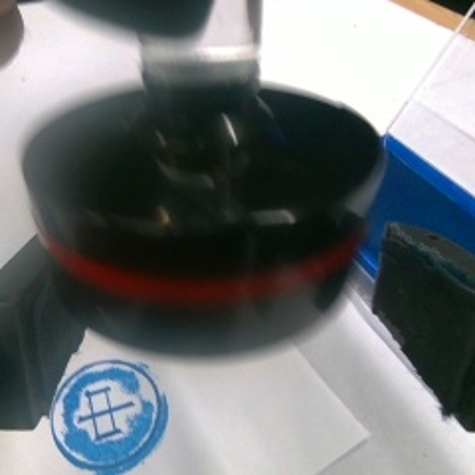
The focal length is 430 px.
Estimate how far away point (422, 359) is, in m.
0.08
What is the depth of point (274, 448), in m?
0.15
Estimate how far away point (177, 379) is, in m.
0.17
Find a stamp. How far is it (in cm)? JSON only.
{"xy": [107, 416], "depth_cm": 15.7}
